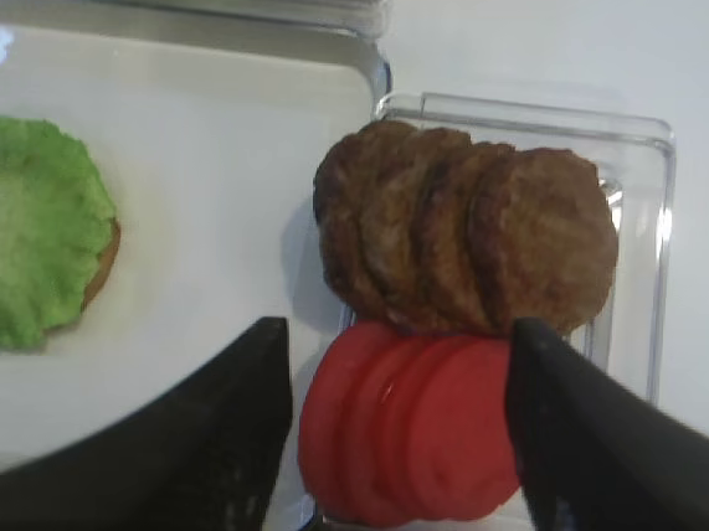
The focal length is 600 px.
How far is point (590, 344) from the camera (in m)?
0.301
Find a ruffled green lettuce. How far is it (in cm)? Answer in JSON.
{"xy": [56, 206], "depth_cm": 29.9}
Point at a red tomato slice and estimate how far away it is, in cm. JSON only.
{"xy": [363, 340], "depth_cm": 25.6}
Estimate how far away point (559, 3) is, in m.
0.332
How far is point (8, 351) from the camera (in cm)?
30.9
